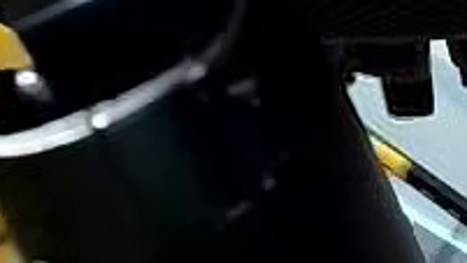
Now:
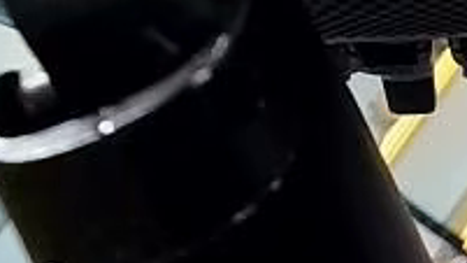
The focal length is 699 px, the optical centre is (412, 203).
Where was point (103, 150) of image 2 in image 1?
on the gripper
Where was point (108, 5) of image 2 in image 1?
on the gripper
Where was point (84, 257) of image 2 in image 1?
on the gripper
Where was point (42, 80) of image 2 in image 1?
on the gripper
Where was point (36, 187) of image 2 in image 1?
on the gripper
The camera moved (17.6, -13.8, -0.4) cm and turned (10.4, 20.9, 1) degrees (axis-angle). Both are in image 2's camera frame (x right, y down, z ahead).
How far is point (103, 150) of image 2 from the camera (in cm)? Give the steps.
Same point in image 1: it moves with the camera, so can't triangulate
Estimated depth ≈ 5.2 cm
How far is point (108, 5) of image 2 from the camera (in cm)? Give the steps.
Same point in image 1: it moves with the camera, so can't triangulate
Estimated depth ≈ 5.4 cm
